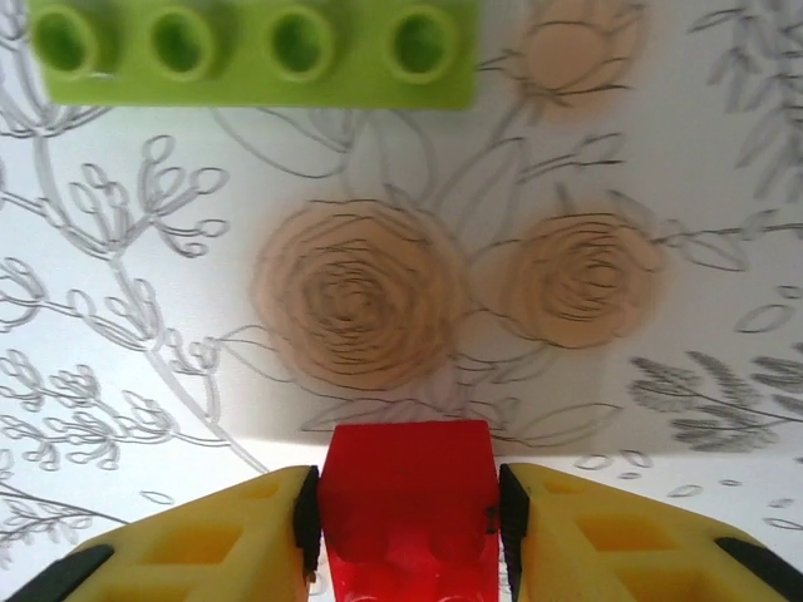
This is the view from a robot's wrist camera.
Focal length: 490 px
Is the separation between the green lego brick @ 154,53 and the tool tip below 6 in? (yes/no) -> Yes.
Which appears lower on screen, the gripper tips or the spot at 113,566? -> The spot at 113,566.
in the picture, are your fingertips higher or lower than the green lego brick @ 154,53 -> Lower.
